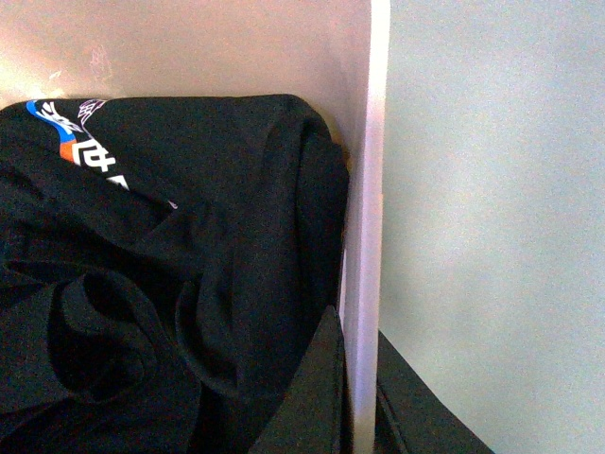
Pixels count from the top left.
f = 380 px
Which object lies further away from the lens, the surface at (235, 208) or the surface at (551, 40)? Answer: surface at (551, 40)
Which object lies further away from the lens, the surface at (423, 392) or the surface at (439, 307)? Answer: surface at (439, 307)
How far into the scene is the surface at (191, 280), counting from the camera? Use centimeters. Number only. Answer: 22.6
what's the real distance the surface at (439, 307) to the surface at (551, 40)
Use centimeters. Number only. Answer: 23.1
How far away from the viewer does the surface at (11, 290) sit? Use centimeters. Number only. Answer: 24.0
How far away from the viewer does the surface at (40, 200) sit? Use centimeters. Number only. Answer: 24.0
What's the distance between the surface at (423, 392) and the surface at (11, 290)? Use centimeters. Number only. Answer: 27.1
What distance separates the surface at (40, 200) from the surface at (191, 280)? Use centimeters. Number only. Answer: 11.4
